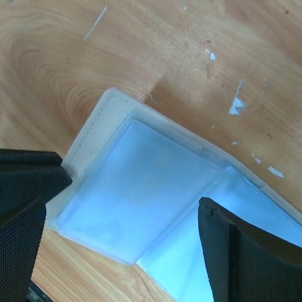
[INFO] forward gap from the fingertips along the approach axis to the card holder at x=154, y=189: 16 mm
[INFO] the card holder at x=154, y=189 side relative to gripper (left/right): Right
